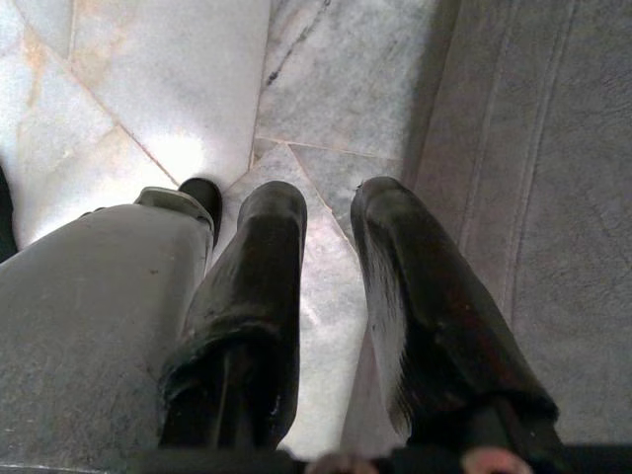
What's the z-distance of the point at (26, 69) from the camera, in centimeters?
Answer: 55.8 centimeters.
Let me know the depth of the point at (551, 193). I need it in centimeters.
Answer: 27.9 centimeters.
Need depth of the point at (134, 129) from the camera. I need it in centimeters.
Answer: 58.5 centimeters.
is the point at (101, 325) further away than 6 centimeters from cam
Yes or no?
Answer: Yes.
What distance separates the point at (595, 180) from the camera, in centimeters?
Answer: 26.3 centimeters.
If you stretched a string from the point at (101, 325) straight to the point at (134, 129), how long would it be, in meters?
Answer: 0.544 meters.
